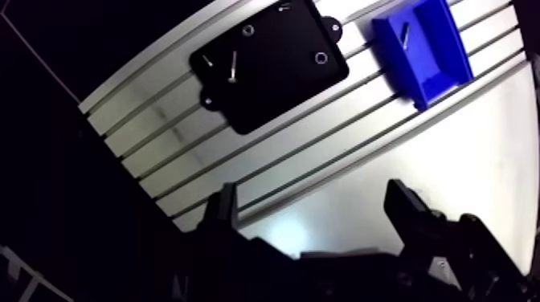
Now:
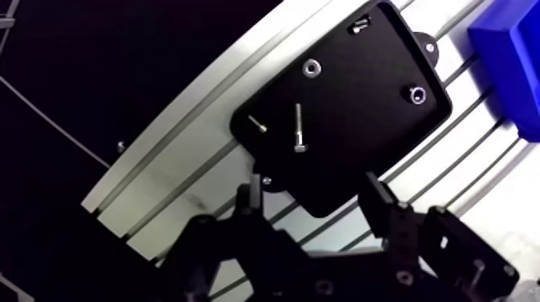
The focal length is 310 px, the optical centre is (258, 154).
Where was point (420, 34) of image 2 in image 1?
[328, 18]
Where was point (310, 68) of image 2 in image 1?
[247, 30]
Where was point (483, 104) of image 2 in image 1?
[382, 76]
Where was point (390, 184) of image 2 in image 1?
[298, 122]
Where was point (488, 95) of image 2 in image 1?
[387, 70]
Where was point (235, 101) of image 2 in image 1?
[195, 45]
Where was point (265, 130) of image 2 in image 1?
[211, 65]
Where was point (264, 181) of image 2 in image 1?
[207, 101]
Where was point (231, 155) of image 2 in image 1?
[188, 81]
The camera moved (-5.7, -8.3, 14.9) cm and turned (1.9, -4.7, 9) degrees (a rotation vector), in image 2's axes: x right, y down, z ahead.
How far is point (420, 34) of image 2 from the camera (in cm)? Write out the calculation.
Same point in image 1: (328, 18)
Lens distortion: too large to triangulate
Depth by eye ≈ 26.2 cm
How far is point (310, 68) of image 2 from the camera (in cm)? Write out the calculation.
Same point in image 1: (247, 30)
Lens distortion: too large to triangulate
Depth by eye ≈ 28.4 cm
